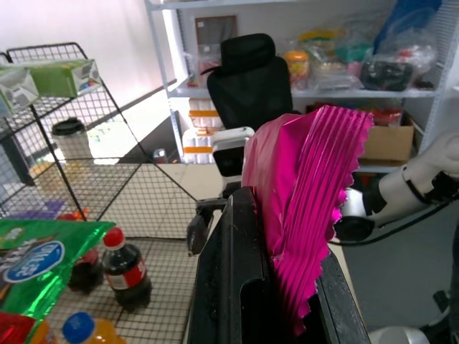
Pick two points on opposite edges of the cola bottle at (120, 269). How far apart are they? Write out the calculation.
True size: about 5.4 cm
Endpoints: (106, 275), (143, 261)
Size in pixels = sqrt((143 - 106)^2 + (275 - 261)^2) = 40 px
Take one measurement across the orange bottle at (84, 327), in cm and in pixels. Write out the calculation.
True size: about 5.6 cm
Endpoints: (62, 327), (114, 327)
Size in pixels = 114 - 62 = 52 px
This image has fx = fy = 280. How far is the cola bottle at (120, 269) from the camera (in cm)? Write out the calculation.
Depth = focal length * true size / size in pixels = 280 * 5.4 / 40 = 37.8 cm
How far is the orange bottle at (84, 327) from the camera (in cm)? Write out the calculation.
Depth = focal length * true size / size in pixels = 280 * 5.6 / 52 = 30.2 cm
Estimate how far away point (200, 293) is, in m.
0.062
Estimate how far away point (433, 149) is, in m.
0.333
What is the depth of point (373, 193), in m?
0.400
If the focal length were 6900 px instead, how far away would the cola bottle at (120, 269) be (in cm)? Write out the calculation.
Depth = focal length * true size / size in pixels = 6900 * 5.4 / 40 = 931.5 cm
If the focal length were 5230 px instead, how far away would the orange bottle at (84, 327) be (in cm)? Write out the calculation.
Depth = focal length * true size / size in pixels = 5230 * 5.6 / 52 = 563.2 cm
